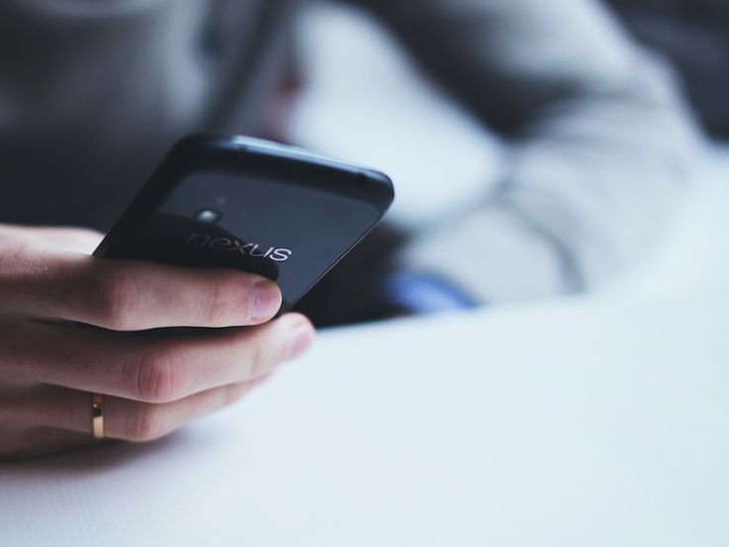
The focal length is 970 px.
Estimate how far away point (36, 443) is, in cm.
35.6
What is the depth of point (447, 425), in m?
0.38
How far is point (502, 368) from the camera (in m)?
0.42
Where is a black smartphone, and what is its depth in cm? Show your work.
Pixel: (250, 210)
Edge pixels: (119, 218), (387, 208)
Size in pixels = sqrt((387 - 119)**2 + (218 - 208)**2) = 268 px
Real size ~ 8.2 cm
Distance = focal length * real size / size in pixels = 970 * 8.2 / 268 = 29.7 cm
